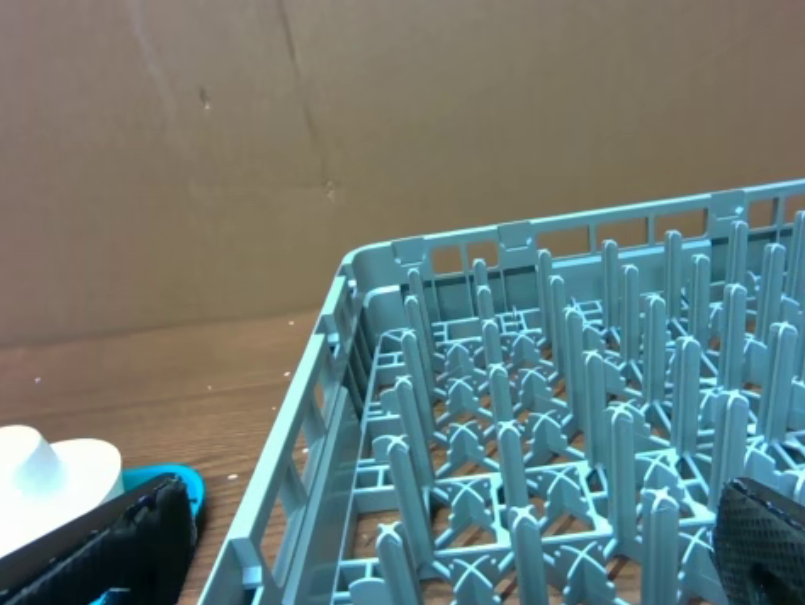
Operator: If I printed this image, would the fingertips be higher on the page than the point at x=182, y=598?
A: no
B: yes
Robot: B
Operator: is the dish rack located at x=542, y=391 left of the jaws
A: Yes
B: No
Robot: B
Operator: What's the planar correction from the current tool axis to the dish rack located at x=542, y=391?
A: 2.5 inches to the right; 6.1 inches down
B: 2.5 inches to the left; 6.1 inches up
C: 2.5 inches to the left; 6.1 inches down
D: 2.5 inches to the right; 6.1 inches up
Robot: A
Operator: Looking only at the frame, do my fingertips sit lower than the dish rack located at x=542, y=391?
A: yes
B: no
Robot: A
